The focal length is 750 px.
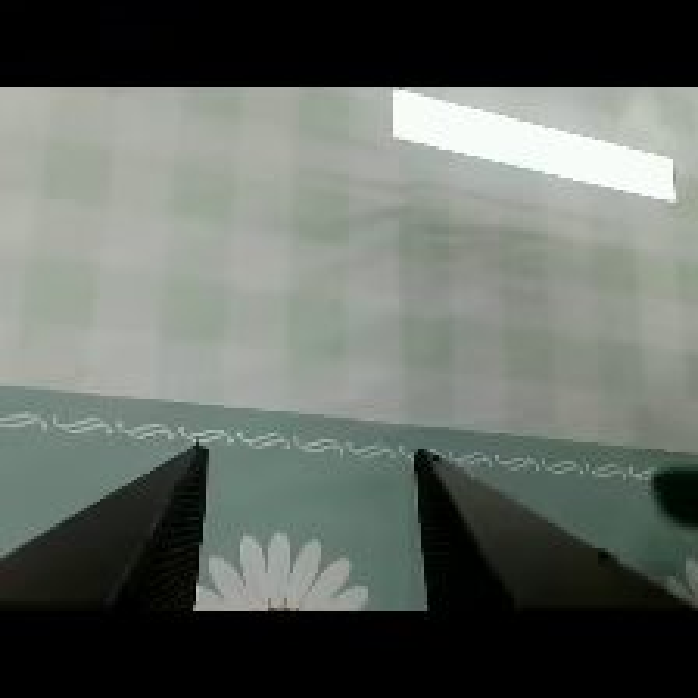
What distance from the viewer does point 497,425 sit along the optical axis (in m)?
0.502

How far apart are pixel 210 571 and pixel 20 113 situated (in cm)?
29.8

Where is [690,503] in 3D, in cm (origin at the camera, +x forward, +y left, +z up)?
(53.2, -25.9, -10.1)

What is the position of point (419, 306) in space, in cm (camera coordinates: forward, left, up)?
(50.8, -6.4, 3.7)

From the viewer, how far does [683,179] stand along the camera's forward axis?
0.620 meters

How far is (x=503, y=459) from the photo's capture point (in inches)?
19.55

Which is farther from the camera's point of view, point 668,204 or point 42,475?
point 668,204

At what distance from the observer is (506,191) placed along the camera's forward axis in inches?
22.00

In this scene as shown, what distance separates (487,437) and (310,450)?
0.124 m

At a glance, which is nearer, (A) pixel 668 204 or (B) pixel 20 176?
(B) pixel 20 176

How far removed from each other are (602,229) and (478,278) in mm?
125

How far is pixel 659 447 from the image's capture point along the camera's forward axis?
0.539 m

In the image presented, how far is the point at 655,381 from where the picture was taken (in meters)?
0.554

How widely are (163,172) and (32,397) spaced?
0.539 ft

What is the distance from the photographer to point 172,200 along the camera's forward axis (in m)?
0.473

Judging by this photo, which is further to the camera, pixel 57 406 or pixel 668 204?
pixel 668 204

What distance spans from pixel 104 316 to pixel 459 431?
23.6cm

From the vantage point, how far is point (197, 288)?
46.2cm

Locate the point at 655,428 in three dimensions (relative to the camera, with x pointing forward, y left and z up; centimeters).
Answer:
(54.3, -24.0, -4.9)

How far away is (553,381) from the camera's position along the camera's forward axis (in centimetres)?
52.6

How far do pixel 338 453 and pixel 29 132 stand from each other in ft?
0.891
